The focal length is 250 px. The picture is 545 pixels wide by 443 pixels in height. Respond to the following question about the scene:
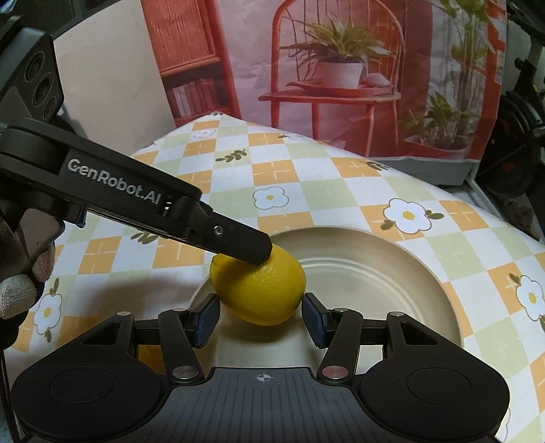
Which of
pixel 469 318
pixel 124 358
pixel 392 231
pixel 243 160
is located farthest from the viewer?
pixel 243 160

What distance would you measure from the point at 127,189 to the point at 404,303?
19.1 cm

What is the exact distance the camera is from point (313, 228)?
0.681 feet

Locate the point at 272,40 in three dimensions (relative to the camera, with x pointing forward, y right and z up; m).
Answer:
(0.542, 0.031, 0.544)

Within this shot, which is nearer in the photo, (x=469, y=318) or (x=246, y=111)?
(x=469, y=318)

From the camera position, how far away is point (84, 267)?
0.250m

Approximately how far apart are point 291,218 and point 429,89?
0.800 metres

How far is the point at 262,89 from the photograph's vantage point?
2.156ft

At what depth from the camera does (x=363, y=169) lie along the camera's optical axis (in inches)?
12.22

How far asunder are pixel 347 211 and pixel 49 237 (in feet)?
0.845

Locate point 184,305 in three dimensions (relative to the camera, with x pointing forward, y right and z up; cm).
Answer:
(20.5, -6.5, -5.8)

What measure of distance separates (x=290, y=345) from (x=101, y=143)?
130.9cm

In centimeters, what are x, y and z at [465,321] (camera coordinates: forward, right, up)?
(15.2, 17.1, -7.0)

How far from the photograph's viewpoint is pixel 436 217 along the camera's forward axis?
234mm

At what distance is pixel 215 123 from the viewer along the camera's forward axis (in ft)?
1.579

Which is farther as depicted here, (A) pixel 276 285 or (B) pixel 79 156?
(A) pixel 276 285

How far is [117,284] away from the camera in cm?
22.9

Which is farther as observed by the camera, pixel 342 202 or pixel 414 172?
pixel 414 172

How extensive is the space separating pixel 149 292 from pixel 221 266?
0.120 meters

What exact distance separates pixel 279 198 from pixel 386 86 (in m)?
0.670

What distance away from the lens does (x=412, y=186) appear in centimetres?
27.6

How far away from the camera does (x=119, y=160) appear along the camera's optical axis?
6.8 centimetres

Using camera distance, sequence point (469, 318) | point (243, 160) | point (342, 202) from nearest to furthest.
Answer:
point (469, 318) < point (342, 202) < point (243, 160)
